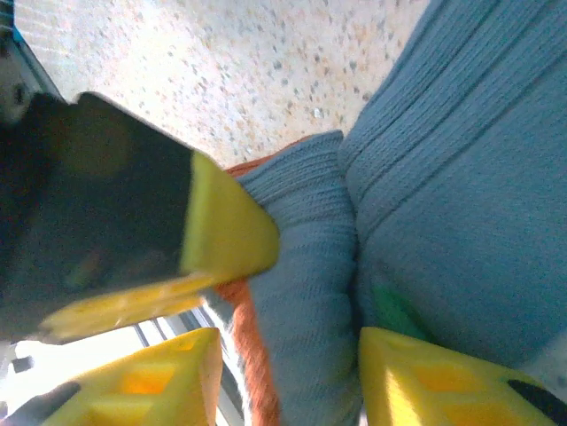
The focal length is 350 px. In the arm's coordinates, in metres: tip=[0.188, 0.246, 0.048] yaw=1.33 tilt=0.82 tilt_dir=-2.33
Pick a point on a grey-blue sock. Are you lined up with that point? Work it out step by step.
Grey-blue sock: pixel (443, 178)
Where the gripper would land if lowered straight down: (289, 345)
Offset right in the picture ≈ 0.027 m
Offset up in the picture ≈ 0.045 m
Picture right, in the arm's axes = (cos(yaw), sin(yaw)) = (cos(1.33), sin(1.33)) = (0.238, 0.971)
Picture up, in the arm's axes = (-sin(yaw), cos(yaw)) = (-0.971, 0.238)
Move = offset right × picture right + offset up × picture up = 0.027 × (0.238, 0.971) + 0.045 × (-0.971, 0.238) = (-0.037, 0.037) m
New position = tip + move = (0.188, 0.246) + (-0.037, 0.037) = (0.151, 0.283) m
Distance to move = √((-0.037)² + 0.037²) = 0.052 m
Lined up (within 0.02 m)? 0.052 ≥ 0.02, so no
